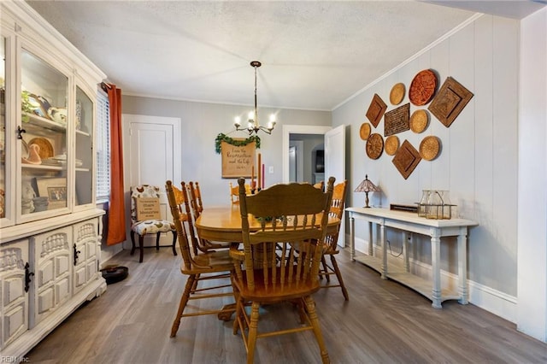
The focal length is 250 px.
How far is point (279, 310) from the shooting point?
6.57 feet

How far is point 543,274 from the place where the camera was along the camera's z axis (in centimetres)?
160

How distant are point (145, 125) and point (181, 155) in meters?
0.70

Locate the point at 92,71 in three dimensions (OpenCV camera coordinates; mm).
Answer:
(-1663, -1018, 2291)

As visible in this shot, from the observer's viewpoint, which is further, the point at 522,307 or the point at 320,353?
the point at 522,307

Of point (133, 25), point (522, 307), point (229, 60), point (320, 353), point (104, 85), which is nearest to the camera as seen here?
point (320, 353)

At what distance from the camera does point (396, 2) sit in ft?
6.08

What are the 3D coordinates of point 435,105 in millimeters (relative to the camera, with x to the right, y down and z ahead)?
(1595, -753, 2451)

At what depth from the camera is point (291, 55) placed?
262cm

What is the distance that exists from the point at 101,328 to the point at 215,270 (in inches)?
37.0

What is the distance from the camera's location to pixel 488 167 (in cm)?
200

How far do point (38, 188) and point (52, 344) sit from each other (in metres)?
1.02

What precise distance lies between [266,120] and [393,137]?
2.20 meters

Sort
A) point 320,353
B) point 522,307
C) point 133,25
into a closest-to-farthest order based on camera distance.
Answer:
point 320,353
point 522,307
point 133,25

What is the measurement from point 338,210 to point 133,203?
302 centimetres

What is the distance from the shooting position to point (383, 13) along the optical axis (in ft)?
6.45

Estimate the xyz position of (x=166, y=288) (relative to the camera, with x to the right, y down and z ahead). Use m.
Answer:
(-1.05, 1.04, 2.44)

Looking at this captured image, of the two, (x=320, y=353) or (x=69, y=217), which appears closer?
(x=320, y=353)

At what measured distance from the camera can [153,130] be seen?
3941 mm

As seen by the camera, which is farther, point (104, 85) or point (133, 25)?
point (104, 85)

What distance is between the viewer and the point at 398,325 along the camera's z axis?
179cm

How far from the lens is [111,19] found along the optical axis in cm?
204

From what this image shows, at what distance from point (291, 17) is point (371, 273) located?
2.68 metres
